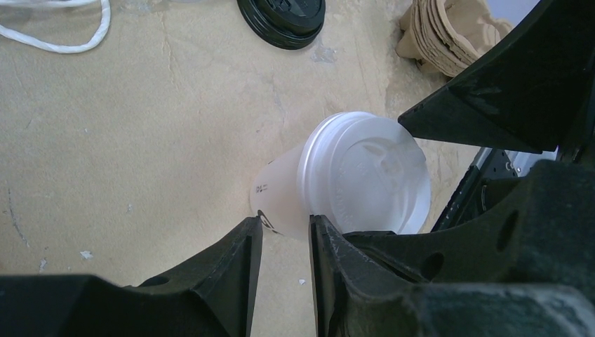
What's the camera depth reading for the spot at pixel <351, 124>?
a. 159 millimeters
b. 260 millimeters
a
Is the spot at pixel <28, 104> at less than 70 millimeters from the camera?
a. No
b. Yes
a
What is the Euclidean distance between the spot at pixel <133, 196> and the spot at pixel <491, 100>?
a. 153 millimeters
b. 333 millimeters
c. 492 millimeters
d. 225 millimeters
d
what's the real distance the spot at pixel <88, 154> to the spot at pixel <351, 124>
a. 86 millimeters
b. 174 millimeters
b
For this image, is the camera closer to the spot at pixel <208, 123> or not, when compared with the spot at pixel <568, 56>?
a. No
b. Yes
a
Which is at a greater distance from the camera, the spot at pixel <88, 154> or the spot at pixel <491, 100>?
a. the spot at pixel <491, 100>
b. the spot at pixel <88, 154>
b
